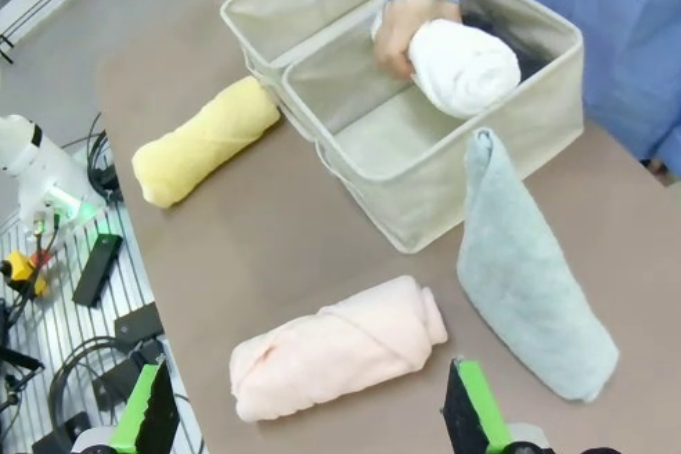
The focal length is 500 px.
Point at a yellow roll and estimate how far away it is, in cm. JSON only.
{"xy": [170, 164], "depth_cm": 67.2}
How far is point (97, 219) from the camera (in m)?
1.000
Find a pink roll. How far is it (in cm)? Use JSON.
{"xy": [368, 339], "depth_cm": 44.4}
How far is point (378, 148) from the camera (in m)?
0.628
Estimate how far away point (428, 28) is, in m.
0.468
